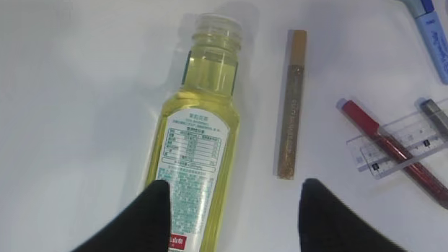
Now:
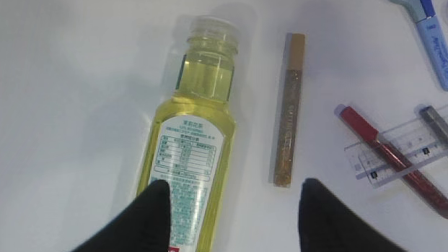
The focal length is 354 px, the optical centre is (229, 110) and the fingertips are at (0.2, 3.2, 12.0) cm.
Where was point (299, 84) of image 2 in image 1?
[301, 79]
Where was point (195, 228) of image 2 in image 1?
[202, 217]
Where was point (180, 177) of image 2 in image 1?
[187, 168]
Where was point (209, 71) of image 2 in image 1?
[214, 66]
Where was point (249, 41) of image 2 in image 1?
[252, 38]
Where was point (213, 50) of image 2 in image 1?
[217, 45]
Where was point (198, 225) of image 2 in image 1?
[205, 214]
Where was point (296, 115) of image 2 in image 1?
[298, 109]
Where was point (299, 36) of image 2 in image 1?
[301, 32]
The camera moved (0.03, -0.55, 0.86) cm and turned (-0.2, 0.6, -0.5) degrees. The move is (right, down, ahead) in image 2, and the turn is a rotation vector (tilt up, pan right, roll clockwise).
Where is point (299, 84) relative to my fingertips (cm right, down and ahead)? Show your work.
Same point in image 1: (301, 79)
Lens distortion: small
Without the rotation = (301, 79) rotated by (0.2, -0.6, 0.5) degrees = (297, 78)
Parallax in y = 78 - 84 = -6 px, too small to triangulate
Estimated depth ≈ 30.0 cm
Right of the camera = (x - centre x) * depth / focal length = (299 - 229) * 30.0 / 354 = 5.9 cm
Down from the camera = (y - centre y) * depth / focal length = (84 - 110) * 30.0 / 354 = -2.2 cm
Offset = (right, down, depth) - fingertips = (5.9, -2.2, 30.0) - (0.2, 3.2, 12.0) = (5.7, -5.4, 18.0) cm
If I closed now, would that point be between the fingertips? no
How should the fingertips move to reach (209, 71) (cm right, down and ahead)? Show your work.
Same point in image 1: (214, 66)
Lens distortion: small
Without the rotation = (214, 66) rotated by (0.2, -0.6, 0.5) degrees = (211, 65)
Parallax in y = 65 - 71 = -6 px, too small to triangulate
Estimated depth ≈ 26.1 cm
Right of the camera = (x - centre x) * depth / focal length = (209 - 229) * 26.1 / 354 = -1.5 cm
Down from the camera = (y - centre y) * depth / focal length = (71 - 110) * 26.1 / 354 = -2.9 cm
Offset = (right, down, depth) - fingertips = (-1.5, -2.9, 26.1) - (0.2, 3.2, 12.0) = (-1.7, -6.1, 14.1) cm
If I closed now, would that point be between the fingertips? no
